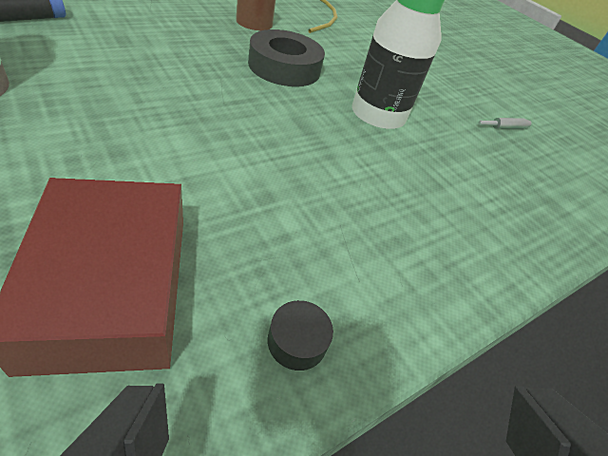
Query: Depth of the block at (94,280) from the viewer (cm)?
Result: About 14.6cm from the camera.
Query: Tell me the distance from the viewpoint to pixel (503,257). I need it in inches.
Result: Maybe 9.3in.
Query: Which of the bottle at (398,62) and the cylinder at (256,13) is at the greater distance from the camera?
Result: The cylinder is the farther one.
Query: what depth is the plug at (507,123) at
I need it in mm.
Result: Around 340mm.
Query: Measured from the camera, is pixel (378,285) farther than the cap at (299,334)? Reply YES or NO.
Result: YES
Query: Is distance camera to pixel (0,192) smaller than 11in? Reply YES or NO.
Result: YES
